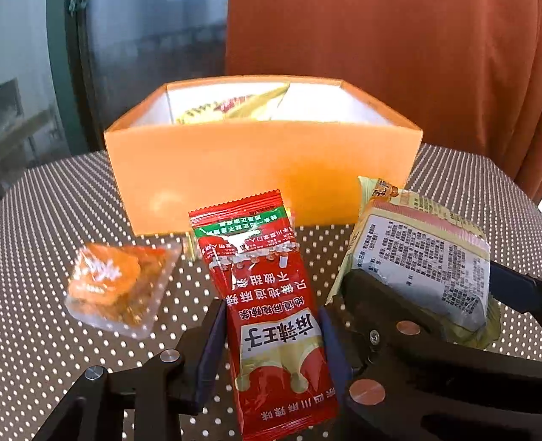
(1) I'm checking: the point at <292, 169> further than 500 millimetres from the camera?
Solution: no
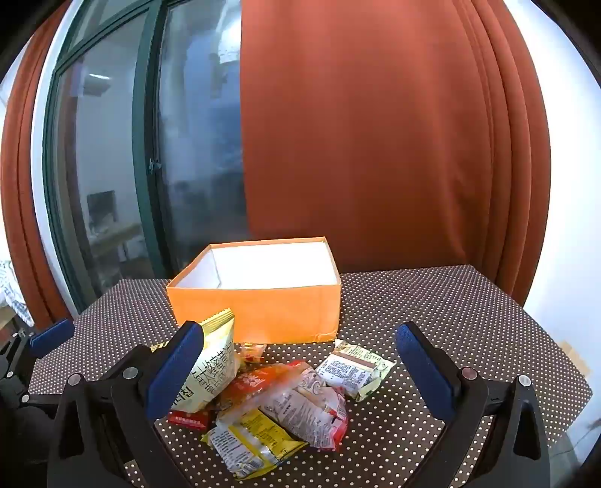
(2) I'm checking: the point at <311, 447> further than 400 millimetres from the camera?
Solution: no
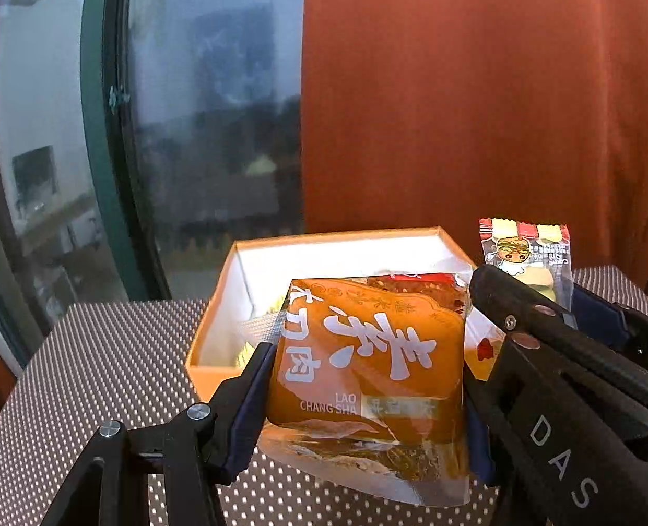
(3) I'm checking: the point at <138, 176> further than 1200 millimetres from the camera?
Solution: no
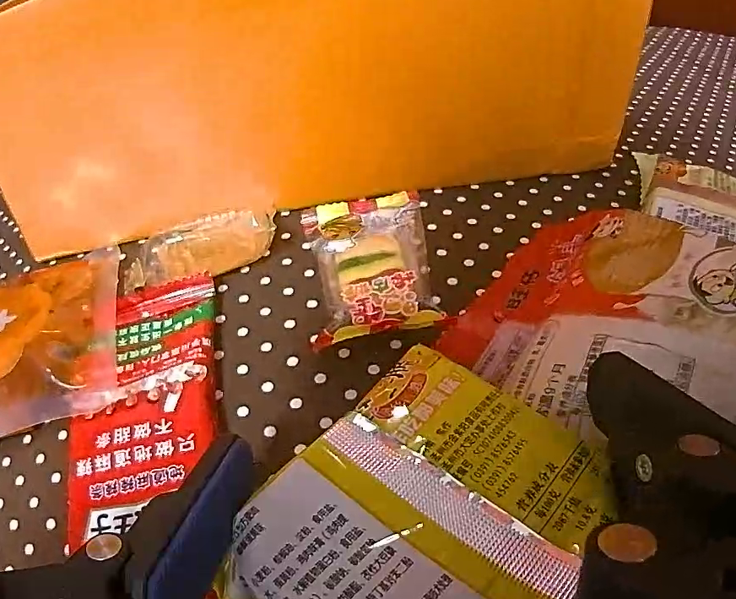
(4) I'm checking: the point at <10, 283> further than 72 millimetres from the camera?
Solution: yes
